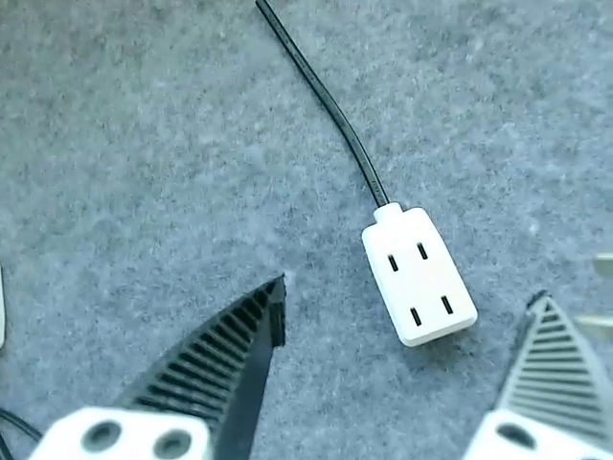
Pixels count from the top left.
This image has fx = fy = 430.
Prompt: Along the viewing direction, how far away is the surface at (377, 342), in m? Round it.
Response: 0.18 m

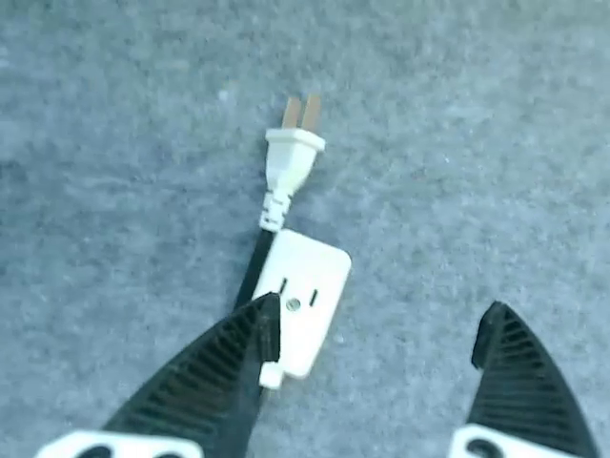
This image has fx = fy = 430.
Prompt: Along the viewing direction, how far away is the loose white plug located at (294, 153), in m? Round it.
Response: 0.16 m

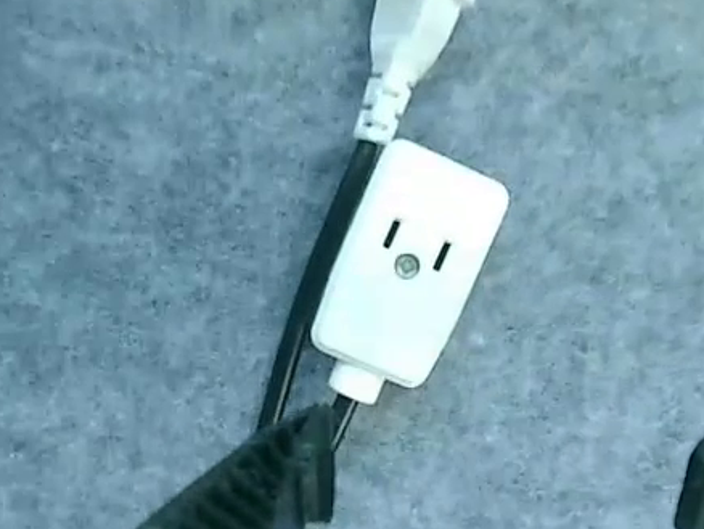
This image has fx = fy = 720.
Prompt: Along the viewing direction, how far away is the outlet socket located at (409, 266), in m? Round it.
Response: 0.16 m

